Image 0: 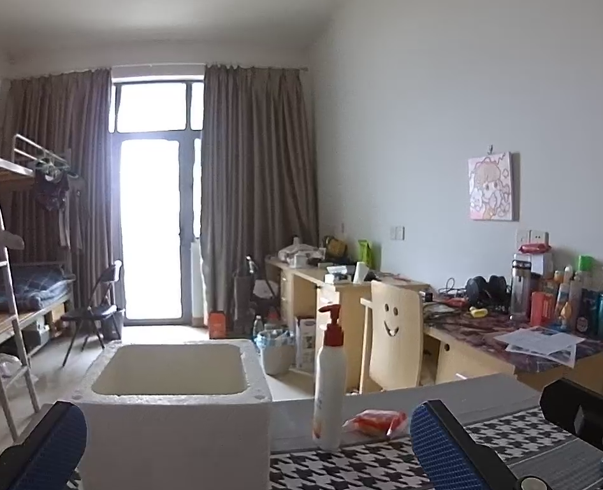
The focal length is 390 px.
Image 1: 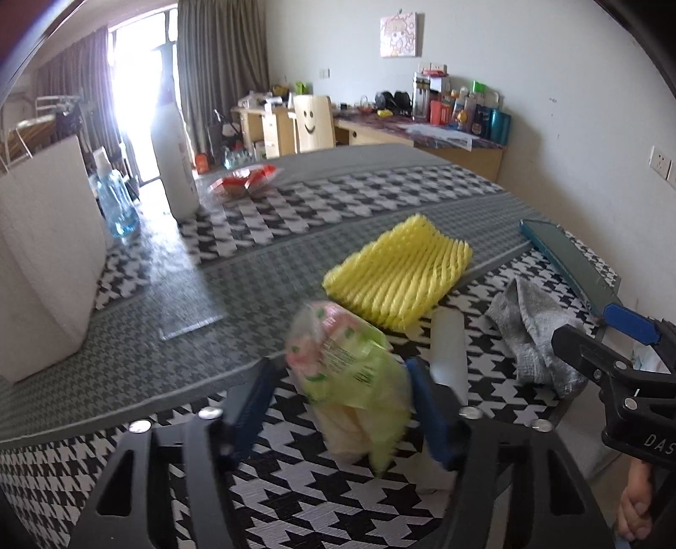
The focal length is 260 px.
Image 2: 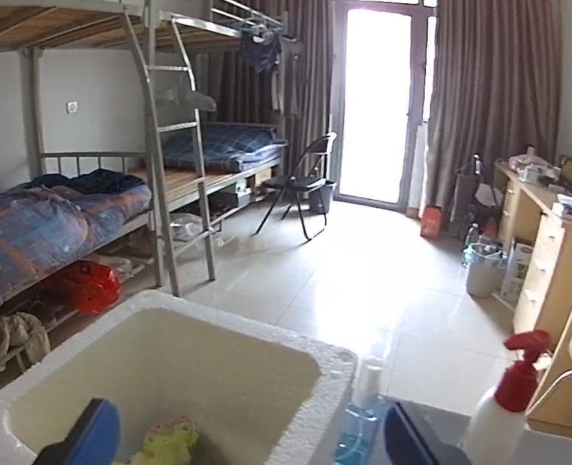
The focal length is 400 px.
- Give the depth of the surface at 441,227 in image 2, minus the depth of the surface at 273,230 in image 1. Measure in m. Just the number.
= 2.8
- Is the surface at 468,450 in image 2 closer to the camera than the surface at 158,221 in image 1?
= yes
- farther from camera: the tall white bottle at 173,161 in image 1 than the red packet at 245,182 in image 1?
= no
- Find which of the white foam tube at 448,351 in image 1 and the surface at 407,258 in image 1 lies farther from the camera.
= surface at 407,258 in image 1
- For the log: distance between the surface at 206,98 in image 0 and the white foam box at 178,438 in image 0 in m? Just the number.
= 3.8
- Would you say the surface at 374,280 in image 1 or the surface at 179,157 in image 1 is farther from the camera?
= surface at 179,157 in image 1
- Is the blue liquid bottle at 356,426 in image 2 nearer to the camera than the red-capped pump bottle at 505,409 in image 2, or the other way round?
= red-capped pump bottle
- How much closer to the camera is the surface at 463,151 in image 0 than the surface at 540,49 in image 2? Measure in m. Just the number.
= 0.8
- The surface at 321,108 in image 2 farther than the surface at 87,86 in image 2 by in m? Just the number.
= 1.0
